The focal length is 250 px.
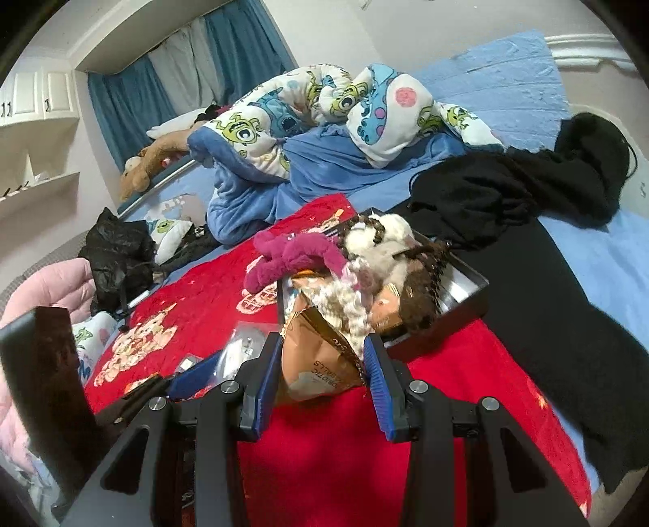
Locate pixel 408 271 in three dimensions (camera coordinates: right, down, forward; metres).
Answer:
(0.082, -0.003, 0.232)

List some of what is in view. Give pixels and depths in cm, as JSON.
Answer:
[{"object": "dark tray", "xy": [466, 302], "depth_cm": 19.4}, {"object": "orange snack packet", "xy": [320, 360], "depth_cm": 10.7}, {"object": "curly-haired doll", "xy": [420, 294], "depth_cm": 19.2}, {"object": "black bag", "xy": [118, 251], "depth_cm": 98.7}]

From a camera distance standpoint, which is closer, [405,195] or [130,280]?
[405,195]

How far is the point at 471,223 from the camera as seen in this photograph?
28.3cm

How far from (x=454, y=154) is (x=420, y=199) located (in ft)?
1.482

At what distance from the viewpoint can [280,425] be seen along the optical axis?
0.689 feet

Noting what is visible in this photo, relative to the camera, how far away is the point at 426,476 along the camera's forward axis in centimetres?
4.1

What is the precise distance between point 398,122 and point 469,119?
0.831 ft

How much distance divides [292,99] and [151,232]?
3.590 ft

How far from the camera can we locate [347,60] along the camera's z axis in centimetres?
101.0

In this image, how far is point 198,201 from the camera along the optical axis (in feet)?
4.354

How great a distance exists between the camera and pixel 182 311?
1.930 ft

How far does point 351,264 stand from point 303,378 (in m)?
0.146

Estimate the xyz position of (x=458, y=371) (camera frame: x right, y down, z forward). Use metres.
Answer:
(0.116, 0.083, 0.180)

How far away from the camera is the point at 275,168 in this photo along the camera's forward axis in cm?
89.5

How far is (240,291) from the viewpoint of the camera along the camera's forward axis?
1.701 feet

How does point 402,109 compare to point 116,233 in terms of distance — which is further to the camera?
point 116,233

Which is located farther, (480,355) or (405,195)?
(405,195)
